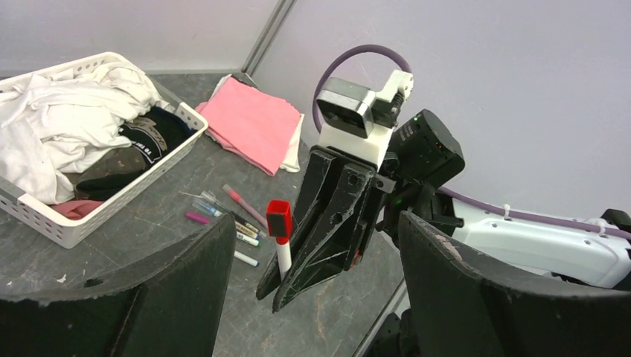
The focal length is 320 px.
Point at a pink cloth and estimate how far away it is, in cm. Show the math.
Location: (253, 119)
Edges: (211, 99), (288, 144)
Size in the image = sqrt((288 - 211)**2 + (144 - 99)**2) = 89 px
Physical size ~ 20.1 cm
Depth = focal length * physical size / size in the image = 320 * 20.1 / 89 = 72.3 cm
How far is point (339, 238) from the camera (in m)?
0.28
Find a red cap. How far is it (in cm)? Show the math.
Location: (279, 207)
Edges: (267, 222), (292, 222)
Size in the image = 292 - 267 = 25 px
Physical size ~ 1.5 cm
Depth = focal length * physical size / size in the image = 320 * 1.5 / 25 = 19.2 cm
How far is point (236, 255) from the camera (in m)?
0.55
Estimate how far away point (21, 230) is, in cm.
39.8
